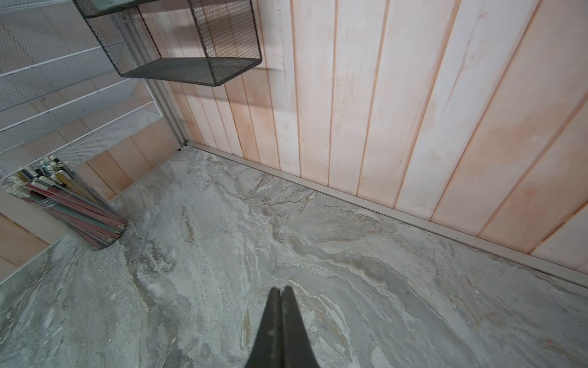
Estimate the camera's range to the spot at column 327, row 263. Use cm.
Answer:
about 35.5 centimeters
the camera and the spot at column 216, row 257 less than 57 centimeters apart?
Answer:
yes
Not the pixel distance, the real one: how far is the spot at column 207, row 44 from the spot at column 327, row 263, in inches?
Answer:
about 19.6 inches
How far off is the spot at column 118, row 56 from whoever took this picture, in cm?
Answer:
about 44.6 centimeters
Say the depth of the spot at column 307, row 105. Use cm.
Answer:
about 41.3 centimeters
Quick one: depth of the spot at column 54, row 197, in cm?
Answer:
about 36.8 centimeters
